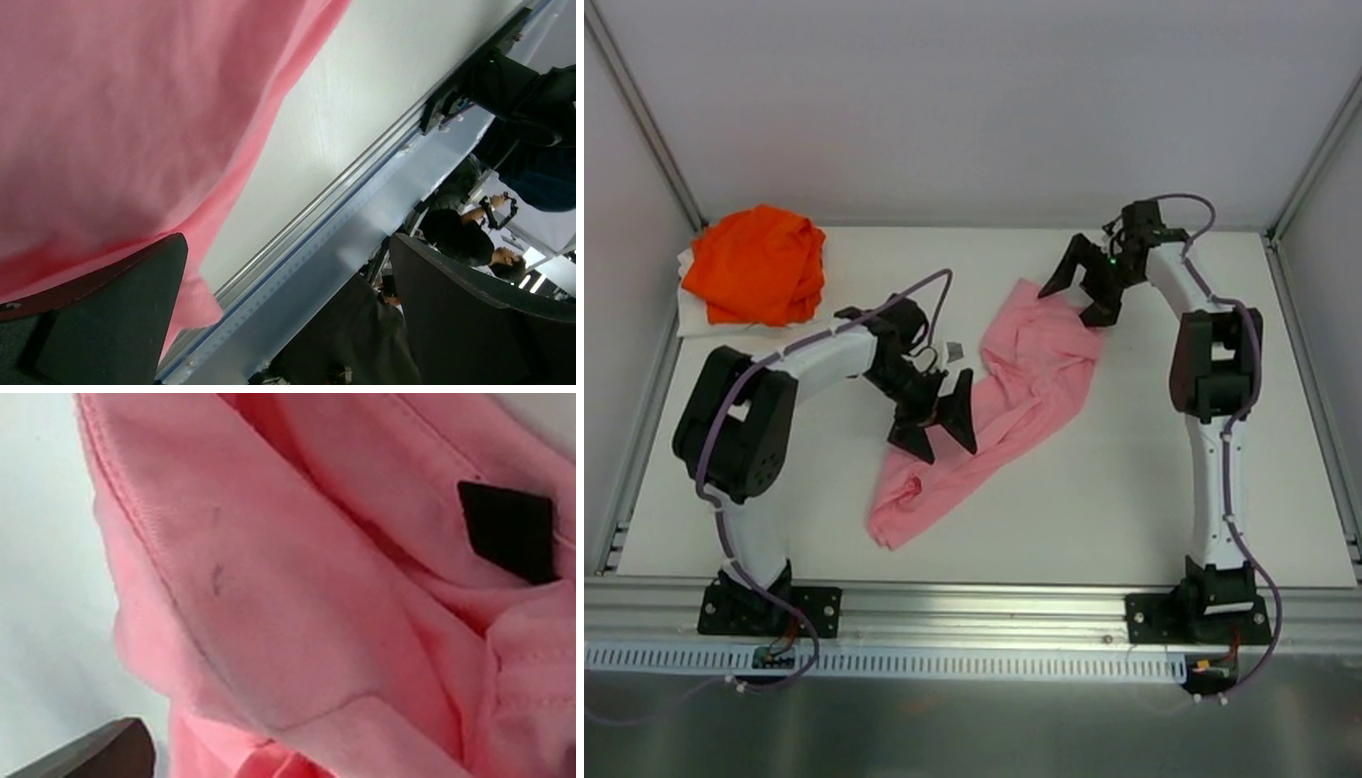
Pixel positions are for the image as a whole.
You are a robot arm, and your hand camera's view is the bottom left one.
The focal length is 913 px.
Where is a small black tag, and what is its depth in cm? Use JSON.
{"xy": [507, 522], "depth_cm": 14.5}
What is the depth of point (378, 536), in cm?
16.0
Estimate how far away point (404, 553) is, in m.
0.159
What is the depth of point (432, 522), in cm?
15.3
